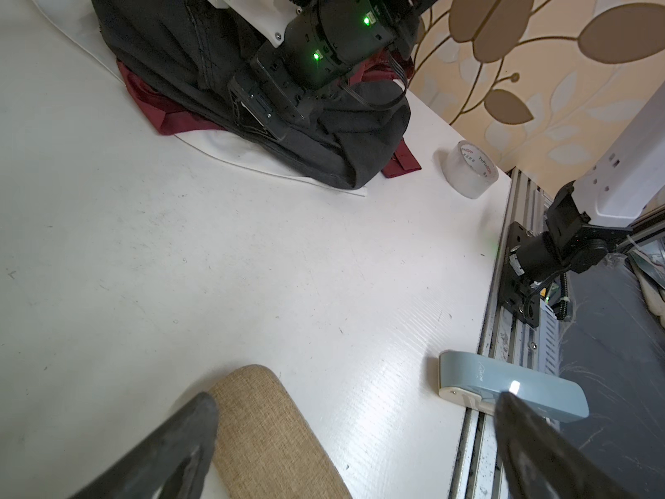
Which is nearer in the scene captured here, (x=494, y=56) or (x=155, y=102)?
(x=155, y=102)

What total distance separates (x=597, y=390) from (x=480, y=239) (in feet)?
0.865

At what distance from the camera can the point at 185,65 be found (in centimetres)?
32.1

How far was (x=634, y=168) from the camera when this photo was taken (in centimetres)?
26.9

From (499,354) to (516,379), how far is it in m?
0.088

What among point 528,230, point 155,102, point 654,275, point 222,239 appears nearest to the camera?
point 222,239

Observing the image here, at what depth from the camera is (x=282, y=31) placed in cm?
27.6

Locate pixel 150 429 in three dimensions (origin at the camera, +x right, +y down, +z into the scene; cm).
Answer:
(-12.7, 11.8, 21.0)

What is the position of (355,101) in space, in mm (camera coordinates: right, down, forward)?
(33, -183, 366)

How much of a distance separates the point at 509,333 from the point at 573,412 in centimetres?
11.9

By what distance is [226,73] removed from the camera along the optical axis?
31.6cm

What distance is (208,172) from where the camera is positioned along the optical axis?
328mm

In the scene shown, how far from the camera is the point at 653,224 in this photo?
0.557 metres

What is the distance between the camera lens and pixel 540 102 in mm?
552

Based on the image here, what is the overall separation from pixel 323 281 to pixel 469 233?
282 mm

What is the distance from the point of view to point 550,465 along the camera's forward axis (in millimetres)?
63

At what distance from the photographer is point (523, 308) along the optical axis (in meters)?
0.390

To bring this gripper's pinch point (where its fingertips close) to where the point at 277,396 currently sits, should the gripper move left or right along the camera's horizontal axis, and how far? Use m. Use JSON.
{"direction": "left", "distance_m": 0.048}

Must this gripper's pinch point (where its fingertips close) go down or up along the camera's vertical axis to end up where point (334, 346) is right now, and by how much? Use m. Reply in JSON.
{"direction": "down", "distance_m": 0.040}

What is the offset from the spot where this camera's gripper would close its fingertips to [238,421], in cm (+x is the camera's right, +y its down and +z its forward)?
(-7.1, 5.9, 10.3)

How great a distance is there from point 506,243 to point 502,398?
0.466m

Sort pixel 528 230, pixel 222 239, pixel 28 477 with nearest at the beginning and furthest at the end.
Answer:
pixel 28 477, pixel 222 239, pixel 528 230

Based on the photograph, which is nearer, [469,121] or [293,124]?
[293,124]

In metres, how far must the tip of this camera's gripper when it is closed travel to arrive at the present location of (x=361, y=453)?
0.191

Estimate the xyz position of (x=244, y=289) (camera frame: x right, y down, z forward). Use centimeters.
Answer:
(-8.3, 3.6, 27.8)

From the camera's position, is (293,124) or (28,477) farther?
(293,124)

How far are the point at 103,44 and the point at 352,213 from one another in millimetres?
350
